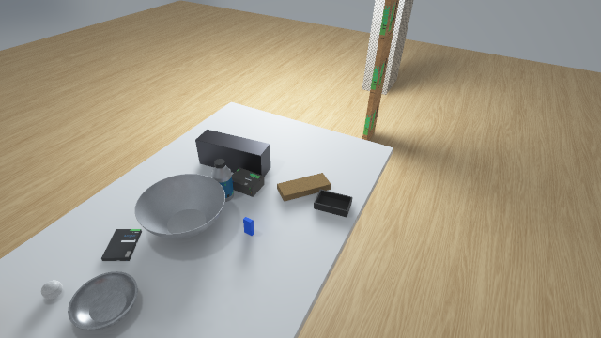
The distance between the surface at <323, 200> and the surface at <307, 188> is 6 centimeters.
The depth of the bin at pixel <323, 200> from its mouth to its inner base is 2 centimeters.
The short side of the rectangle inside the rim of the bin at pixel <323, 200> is 6 centimeters.
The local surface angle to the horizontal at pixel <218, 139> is 1°.
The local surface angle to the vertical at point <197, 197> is 44°.
